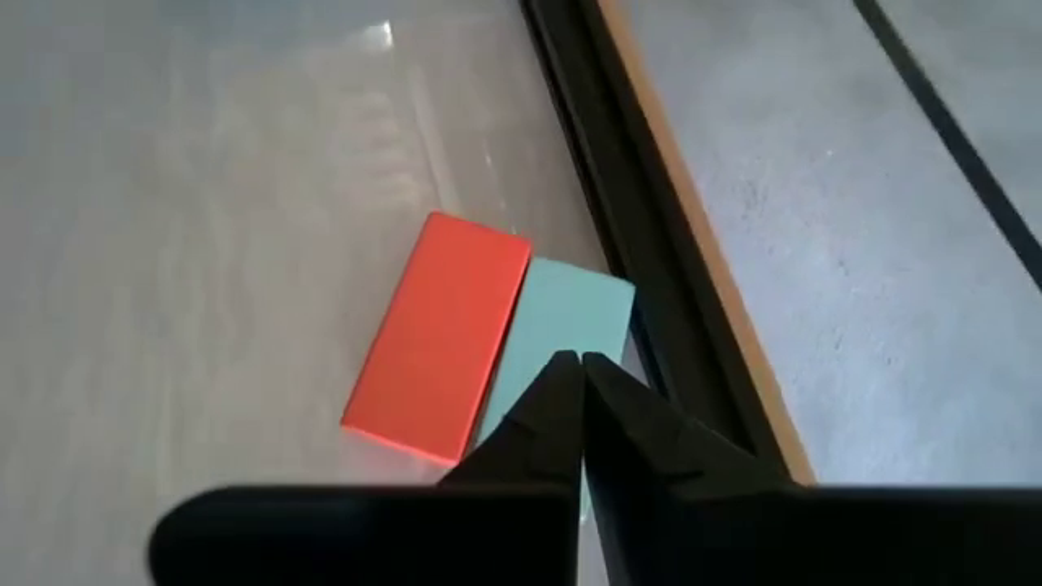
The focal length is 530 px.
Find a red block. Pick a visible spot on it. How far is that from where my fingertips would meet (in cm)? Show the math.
Where the fingertips would meet: pixel (571, 382), depth ≈ 10.9 cm
Red block: pixel (414, 404), depth ≈ 12.4 cm
Forward = object depth - fingertip depth = 12.4 - 10.9 = 1.5 cm
Right of the fingertips ≈ -3.5 cm
Down from the fingertips ≈ 0.8 cm
Distance = √(forward² + right² + down²) = √(1.5² + (-3.5)² + 0.8²) = 3.9 cm
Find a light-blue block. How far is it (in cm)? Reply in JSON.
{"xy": [573, 308], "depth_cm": 13.6}
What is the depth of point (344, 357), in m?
0.14
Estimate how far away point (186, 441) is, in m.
0.13
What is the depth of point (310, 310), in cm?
14.6
